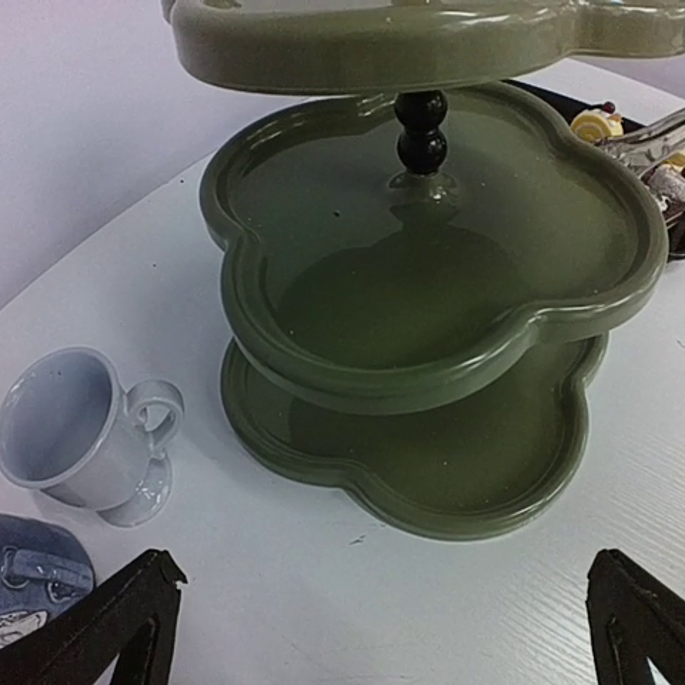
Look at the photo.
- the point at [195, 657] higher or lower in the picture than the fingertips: lower
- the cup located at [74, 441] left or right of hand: left
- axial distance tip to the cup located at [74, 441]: 0.14 m
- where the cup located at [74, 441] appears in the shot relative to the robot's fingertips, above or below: above
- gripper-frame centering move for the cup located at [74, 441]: 0.20 m to the left, then 0.09 m down
